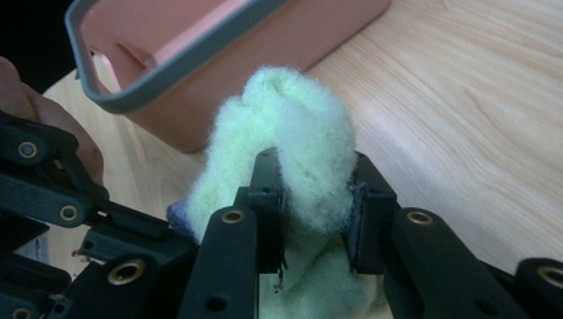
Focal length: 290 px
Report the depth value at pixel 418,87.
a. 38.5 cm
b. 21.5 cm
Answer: b. 21.5 cm
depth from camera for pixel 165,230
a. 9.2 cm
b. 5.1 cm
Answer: a. 9.2 cm
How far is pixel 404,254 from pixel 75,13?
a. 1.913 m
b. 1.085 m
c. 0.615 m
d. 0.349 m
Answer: d. 0.349 m
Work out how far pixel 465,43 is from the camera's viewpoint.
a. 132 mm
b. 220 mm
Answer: b. 220 mm
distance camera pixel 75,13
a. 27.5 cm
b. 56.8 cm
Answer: a. 27.5 cm
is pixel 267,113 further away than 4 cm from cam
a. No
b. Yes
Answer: b. Yes
